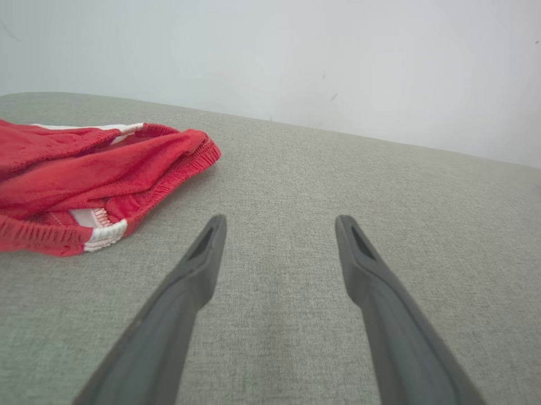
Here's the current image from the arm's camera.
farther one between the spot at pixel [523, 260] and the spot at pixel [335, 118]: spot at pixel [335, 118]
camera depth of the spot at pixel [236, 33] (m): 0.453
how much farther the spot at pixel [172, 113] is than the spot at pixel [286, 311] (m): 0.178
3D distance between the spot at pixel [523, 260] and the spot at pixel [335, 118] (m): 0.411
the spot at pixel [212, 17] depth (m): 0.436
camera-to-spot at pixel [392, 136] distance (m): 0.603
